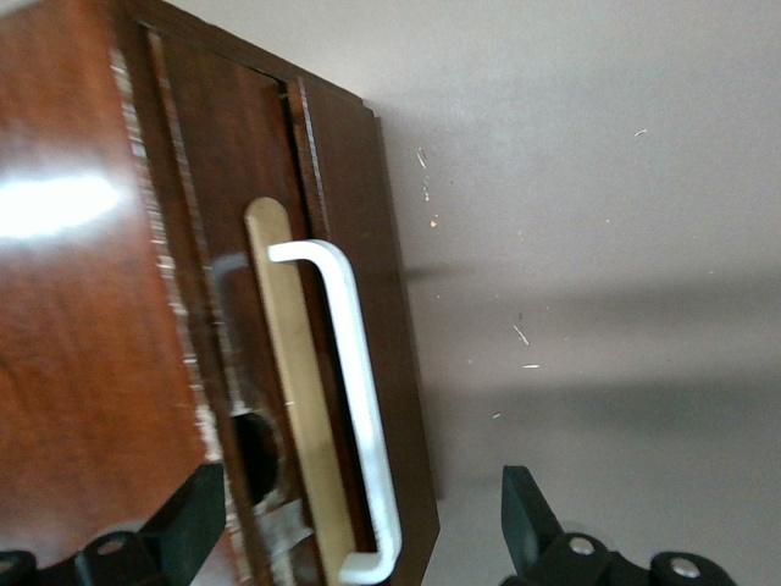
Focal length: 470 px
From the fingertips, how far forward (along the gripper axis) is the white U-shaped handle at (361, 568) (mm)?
48 millimeters
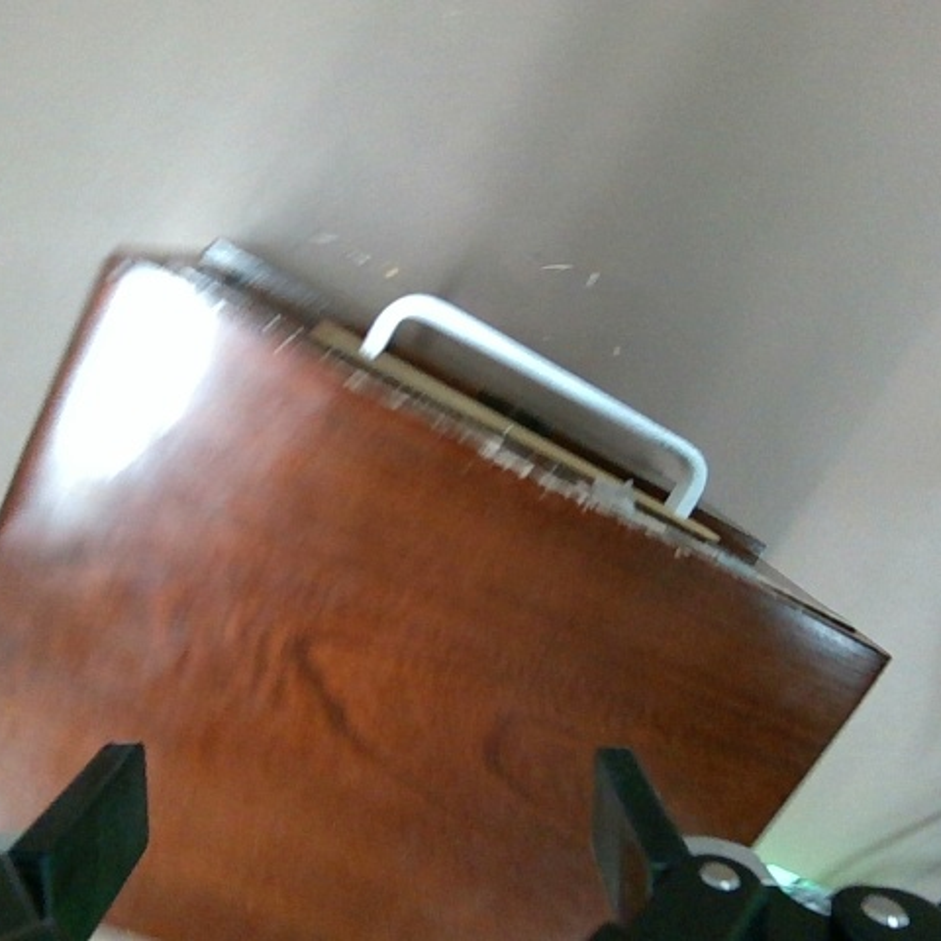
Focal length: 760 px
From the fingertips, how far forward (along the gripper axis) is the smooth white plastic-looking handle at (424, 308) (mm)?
159 millimeters
